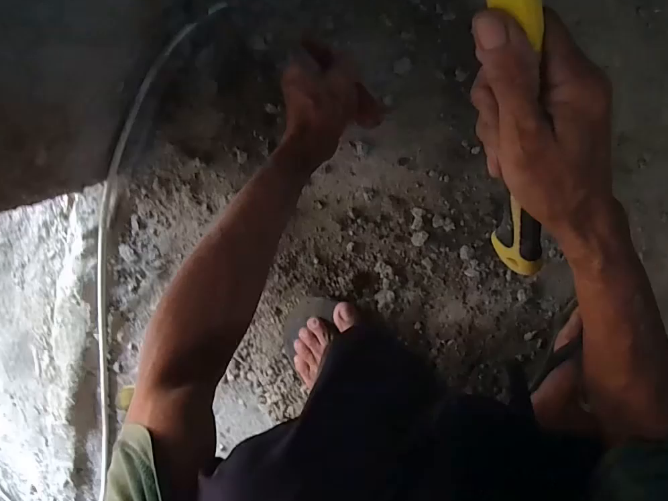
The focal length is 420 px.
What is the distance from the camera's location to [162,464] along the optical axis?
0.189m

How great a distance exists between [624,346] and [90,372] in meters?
0.723

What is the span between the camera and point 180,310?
286 millimetres

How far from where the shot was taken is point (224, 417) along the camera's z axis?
23.99 inches

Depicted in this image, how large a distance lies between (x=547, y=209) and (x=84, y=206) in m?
0.560

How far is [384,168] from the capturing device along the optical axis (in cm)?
51.9

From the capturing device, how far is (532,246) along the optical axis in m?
0.280

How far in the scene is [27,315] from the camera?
592mm

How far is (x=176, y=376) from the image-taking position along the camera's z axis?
0.873 feet

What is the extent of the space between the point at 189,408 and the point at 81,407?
1.720 feet

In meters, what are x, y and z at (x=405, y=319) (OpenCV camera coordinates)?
(0.098, 0.094, 0.558)

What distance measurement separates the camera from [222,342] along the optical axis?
0.991ft

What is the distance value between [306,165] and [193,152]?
0.734ft

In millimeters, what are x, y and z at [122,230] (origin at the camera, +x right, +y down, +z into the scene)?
(-299, -33, 533)

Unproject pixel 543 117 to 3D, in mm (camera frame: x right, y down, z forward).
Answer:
(93, -61, 161)

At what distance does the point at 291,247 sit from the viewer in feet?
1.789
